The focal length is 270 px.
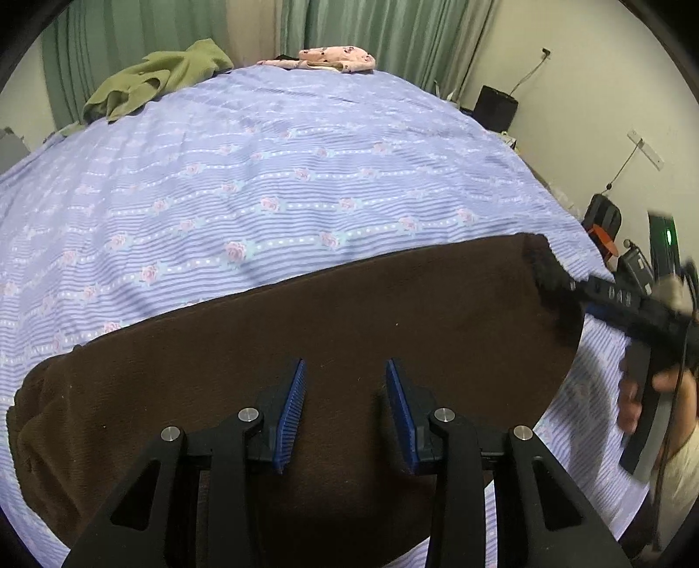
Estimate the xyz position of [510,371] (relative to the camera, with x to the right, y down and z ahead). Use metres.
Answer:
(0.114, 0.051, 0.157)

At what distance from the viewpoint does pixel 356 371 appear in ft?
0.484

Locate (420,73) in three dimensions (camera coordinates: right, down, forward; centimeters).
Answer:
(57.0, -172.9, 148.1)

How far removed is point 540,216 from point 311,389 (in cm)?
46.0

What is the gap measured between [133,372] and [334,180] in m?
0.275

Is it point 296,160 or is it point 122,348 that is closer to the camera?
point 122,348

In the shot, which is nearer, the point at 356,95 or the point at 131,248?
the point at 131,248

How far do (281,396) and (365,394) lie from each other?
0.218ft

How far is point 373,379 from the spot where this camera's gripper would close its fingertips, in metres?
0.025

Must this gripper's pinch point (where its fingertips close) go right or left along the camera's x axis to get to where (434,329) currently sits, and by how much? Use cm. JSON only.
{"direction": "right", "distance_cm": 5.7}

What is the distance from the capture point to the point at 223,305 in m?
0.155

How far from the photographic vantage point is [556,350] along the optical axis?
0.170 m

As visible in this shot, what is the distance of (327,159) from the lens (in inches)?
12.27

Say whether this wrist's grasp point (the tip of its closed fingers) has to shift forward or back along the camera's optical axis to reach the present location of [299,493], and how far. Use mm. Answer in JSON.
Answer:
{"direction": "back", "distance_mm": 25}

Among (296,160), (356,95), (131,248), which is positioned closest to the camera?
(131,248)

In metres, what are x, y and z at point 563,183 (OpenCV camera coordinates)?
(1.656, -0.867, 1.409)

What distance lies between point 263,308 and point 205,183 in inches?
8.17

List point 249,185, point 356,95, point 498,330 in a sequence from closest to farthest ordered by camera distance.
point 498,330, point 249,185, point 356,95

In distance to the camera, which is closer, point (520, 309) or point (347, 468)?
point (347, 468)

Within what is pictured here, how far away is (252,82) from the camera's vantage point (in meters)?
0.532

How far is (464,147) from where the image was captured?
1.445ft

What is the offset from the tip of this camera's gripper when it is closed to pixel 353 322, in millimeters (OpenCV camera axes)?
(4, -19, 32)

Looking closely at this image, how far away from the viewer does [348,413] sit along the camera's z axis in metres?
0.134

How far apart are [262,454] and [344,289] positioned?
0.122 meters

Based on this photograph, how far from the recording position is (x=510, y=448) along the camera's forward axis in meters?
0.057

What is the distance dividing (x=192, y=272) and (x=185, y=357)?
3.90 inches

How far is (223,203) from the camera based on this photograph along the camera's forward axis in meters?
0.246
